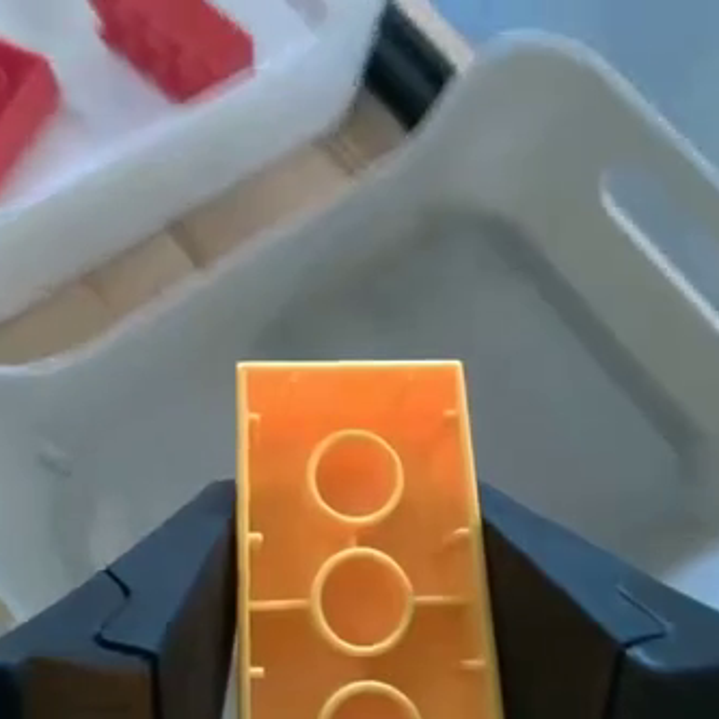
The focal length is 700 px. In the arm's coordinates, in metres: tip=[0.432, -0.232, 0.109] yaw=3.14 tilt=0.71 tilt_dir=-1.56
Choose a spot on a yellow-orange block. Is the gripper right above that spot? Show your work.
Yellow-orange block: at (359, 566)
Spot straight below the gripper: (350, 509)
Error right in the image: about 0.000 m
Error up in the image: about -0.010 m
Image right, in the arm's axes = (cos(yaw), sin(yaw)) = (cos(3.14), sin(3.14)) = (-1.000, 0.002)
Image up, in the arm's axes = (-sin(yaw), cos(yaw)) = (-0.002, -1.000)
Move = error right * image right + error up * image up = 0.000 * (-1.000, 0.002) + (-0.010) * (-0.002, -1.000) = (0.000, 0.010) m
Goal = tip + move = (0.432, -0.232) + (0.000, 0.010) = (0.432, -0.222) m
Distance to move = sqrt(0.000^2 + 0.010^2) = 0.010 m
Lined up (within 0.02 m)? 0.010 < 0.02, so yes
